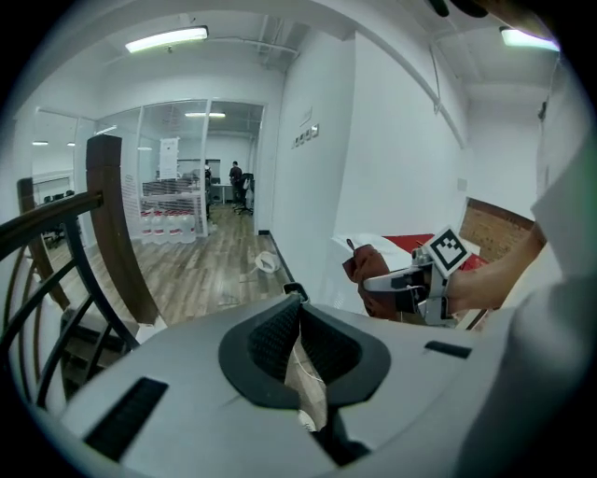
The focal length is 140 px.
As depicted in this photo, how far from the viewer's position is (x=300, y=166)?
1195 millimetres

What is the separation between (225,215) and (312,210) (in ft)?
11.125

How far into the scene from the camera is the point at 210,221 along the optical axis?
2.677 meters

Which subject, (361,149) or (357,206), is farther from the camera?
(357,206)

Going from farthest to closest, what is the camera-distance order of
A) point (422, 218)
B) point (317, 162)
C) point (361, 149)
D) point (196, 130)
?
point (196, 130)
point (422, 218)
point (317, 162)
point (361, 149)

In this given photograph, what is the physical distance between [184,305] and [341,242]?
4.569 ft

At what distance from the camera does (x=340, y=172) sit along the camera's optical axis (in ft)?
2.326

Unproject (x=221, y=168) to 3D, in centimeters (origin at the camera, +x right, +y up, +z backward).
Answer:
(-260.8, 226.2, -416.2)

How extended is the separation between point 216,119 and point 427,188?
16.179ft

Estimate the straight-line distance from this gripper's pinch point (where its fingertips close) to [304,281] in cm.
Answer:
113.0

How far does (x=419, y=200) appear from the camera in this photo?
40.55 inches

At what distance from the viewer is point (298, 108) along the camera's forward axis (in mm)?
1226

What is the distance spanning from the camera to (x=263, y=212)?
249.5cm

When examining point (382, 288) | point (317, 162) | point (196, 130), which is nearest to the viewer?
point (382, 288)

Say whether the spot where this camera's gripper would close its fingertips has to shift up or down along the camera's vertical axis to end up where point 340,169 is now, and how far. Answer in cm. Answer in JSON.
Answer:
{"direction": "up", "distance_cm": 40.5}

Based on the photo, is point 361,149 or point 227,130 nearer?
point 361,149

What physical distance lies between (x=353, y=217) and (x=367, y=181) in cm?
23.1

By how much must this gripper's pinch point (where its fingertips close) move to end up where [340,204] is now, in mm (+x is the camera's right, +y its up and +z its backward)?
(214, 220, -632)

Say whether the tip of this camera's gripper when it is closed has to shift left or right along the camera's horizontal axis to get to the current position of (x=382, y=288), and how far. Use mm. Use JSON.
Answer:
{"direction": "right", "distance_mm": 135}

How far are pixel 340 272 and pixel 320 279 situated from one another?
430 mm

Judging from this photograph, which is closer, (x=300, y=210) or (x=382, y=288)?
(x=382, y=288)

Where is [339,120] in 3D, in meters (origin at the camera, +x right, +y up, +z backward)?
(0.229, 0.657, -0.663)

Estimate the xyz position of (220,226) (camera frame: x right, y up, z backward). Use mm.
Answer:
(-1695, 199, -2831)

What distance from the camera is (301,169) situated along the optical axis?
1.185 metres

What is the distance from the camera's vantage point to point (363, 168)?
0.709 m

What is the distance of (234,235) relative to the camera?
2.476 metres

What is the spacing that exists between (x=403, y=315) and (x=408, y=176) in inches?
42.70
